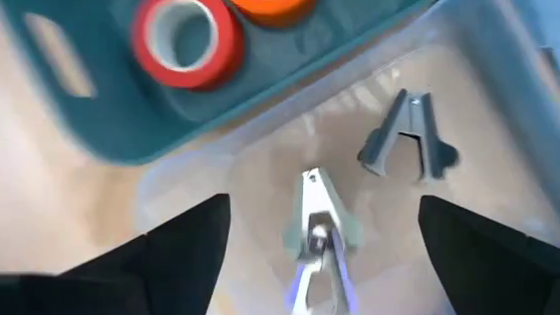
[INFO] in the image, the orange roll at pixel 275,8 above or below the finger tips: Above
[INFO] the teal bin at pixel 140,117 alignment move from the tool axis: Left: 10 cm, then up: 1 cm
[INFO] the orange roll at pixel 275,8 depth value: 18 cm
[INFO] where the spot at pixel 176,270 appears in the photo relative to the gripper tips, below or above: Below
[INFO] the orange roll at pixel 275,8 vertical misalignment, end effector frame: Up: 7 cm
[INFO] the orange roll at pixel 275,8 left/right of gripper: Left
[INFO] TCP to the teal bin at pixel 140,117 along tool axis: 9 cm
